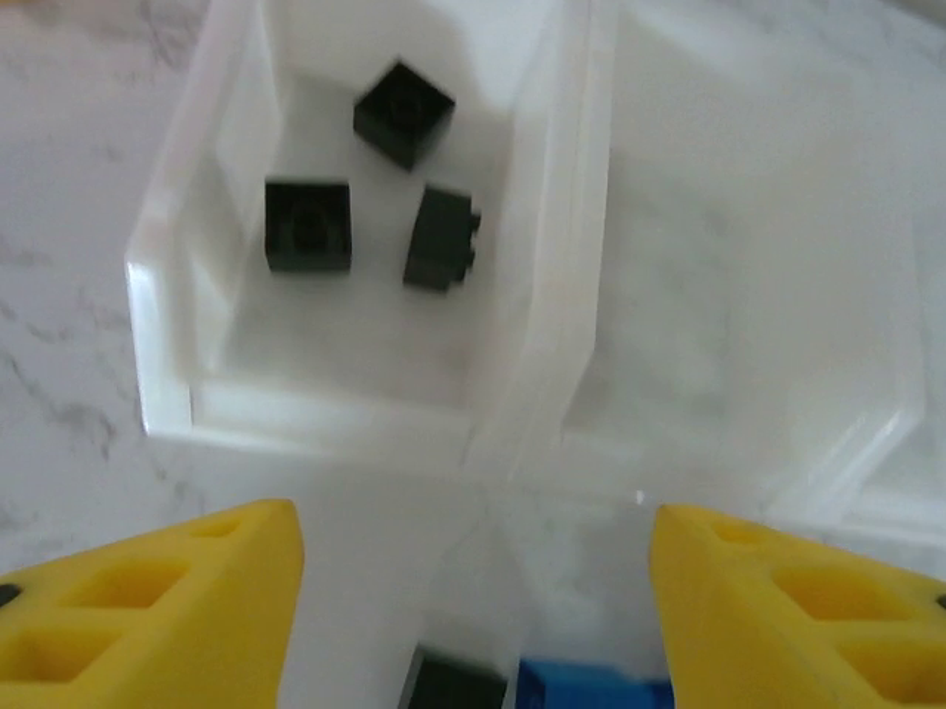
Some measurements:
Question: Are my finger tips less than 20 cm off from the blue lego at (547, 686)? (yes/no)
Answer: Yes

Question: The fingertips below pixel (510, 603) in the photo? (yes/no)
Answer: No

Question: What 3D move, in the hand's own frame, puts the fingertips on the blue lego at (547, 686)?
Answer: Right: 2.4 cm, then down: 12.1 cm, then forward: 4.5 cm

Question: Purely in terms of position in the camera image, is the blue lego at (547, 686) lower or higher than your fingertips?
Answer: Lower

